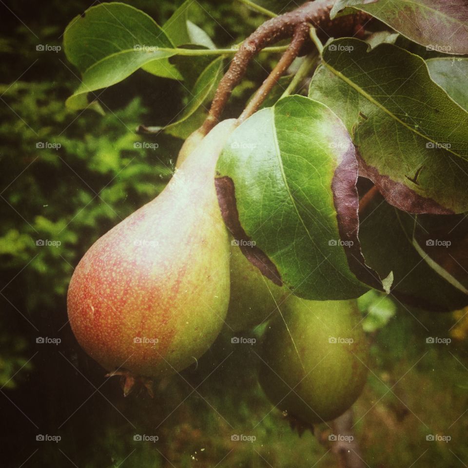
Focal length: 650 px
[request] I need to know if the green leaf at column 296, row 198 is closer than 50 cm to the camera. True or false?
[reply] True
